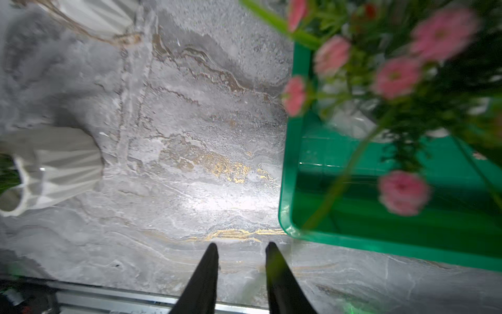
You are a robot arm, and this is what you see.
From the tips of the fingers, how far is it to the green tray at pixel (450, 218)? A rough figure will do.
22 cm.
